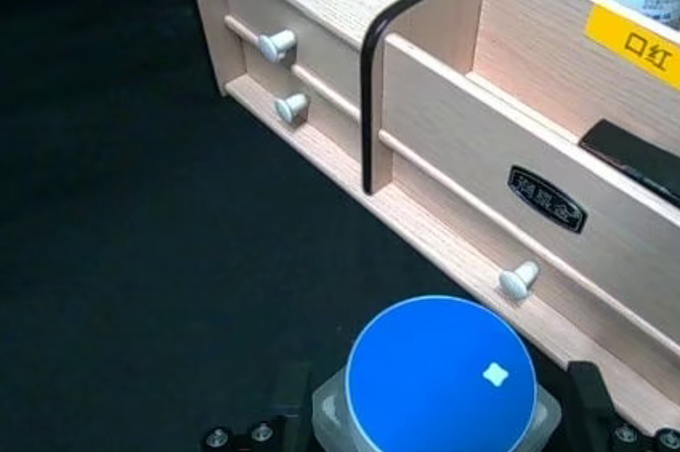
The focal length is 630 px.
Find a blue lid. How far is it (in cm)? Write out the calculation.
Pixel: (440, 372)
Endpoints: (347, 387), (534, 387)
Size in the image = 534 - 347 = 187 px
Physical size ≈ 5.2 cm
Depth = focal length × physical size / size in the image = 630 × 5.2 / 187 = 17.5 cm
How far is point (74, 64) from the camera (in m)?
0.348
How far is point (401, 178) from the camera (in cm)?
27.9
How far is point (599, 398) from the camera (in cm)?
14.6
